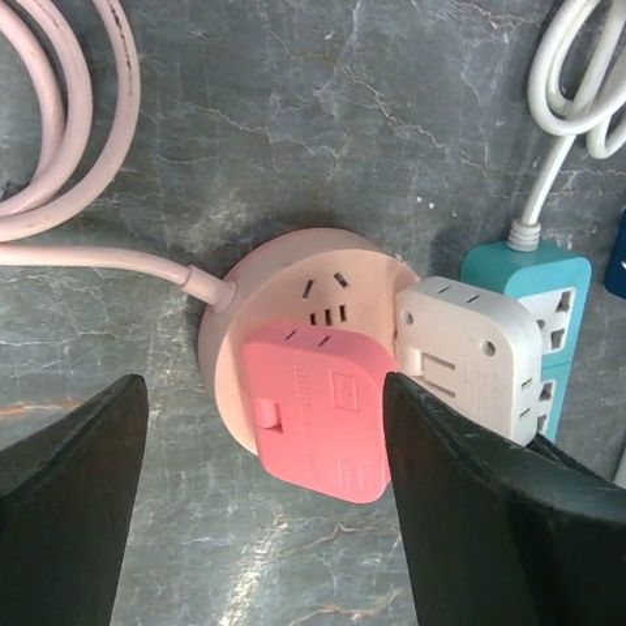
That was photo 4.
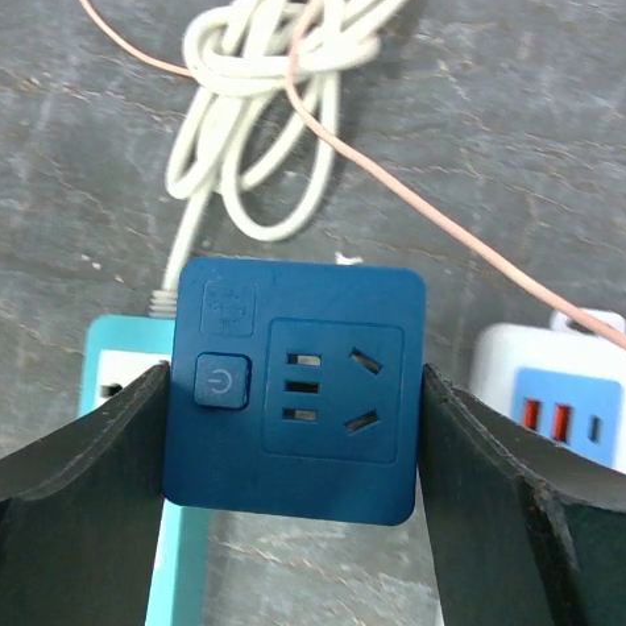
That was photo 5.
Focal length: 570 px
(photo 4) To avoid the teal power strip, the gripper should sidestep left.
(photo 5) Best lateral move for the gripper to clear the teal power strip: right.
